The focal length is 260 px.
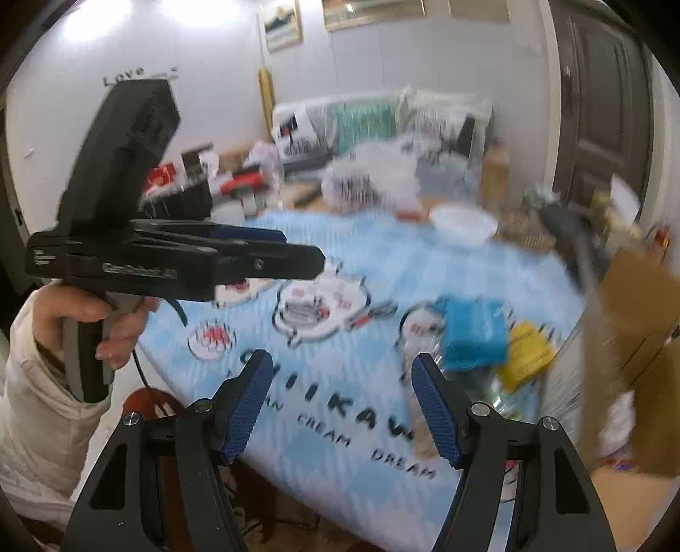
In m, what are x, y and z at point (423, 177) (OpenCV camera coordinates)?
(0.431, -0.573, 1.200)

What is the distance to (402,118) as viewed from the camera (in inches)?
54.98

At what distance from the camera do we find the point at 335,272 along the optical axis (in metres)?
0.429

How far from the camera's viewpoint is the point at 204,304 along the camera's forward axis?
39.4cm

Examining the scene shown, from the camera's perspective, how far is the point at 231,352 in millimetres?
313

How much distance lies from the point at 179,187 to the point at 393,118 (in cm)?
144.5

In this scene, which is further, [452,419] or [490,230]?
[490,230]

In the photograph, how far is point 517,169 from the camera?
1.280 metres

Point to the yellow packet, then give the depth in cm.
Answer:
(529, 354), 24.0 cm

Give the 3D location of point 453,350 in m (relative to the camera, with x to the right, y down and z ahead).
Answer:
(0.115, 0.062, 0.241)

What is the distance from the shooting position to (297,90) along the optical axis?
1727mm

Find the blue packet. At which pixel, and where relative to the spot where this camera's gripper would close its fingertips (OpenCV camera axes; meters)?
(472, 333), offset (0.134, 0.009, 0.109)

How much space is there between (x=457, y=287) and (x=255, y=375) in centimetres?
35.1

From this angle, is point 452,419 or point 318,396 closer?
point 452,419

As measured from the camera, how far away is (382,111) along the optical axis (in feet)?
4.545

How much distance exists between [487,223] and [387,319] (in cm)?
32.3

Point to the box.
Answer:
(638, 322)

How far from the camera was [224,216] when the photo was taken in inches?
21.55

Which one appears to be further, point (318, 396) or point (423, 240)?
point (423, 240)

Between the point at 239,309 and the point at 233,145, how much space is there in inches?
80.77
